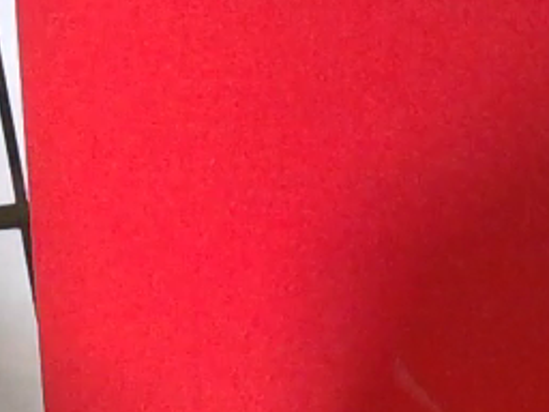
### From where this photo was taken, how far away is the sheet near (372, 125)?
Close to 8.1 cm.

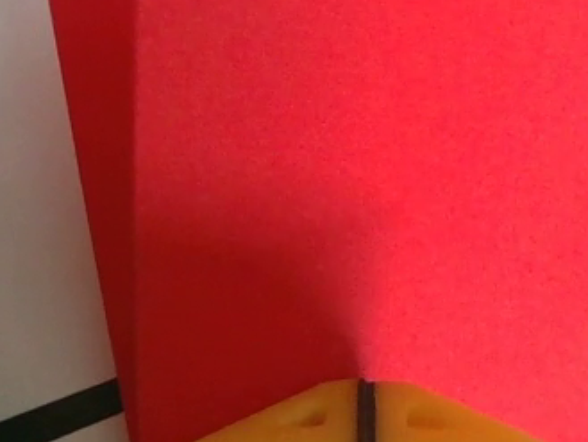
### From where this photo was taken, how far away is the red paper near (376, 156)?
Close to 8.7 cm.

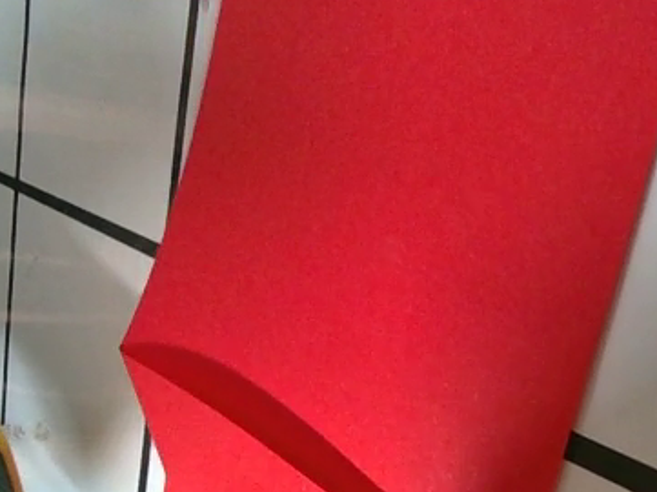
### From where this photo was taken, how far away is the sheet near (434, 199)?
Close to 10.7 cm.

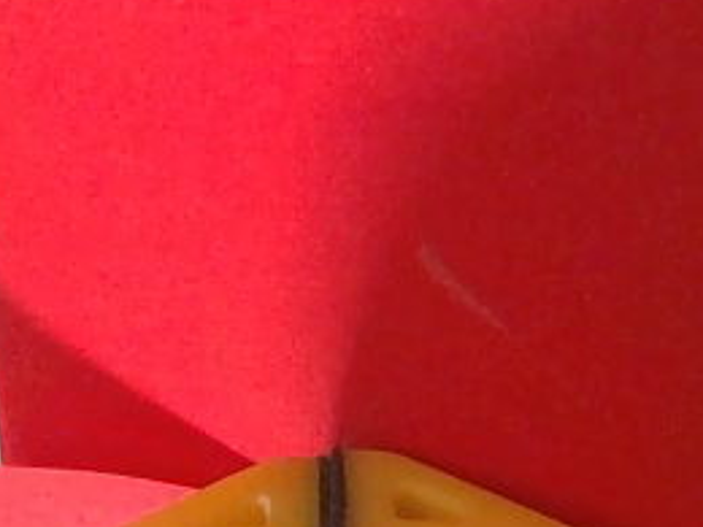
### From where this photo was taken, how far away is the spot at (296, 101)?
Close to 8.8 cm.

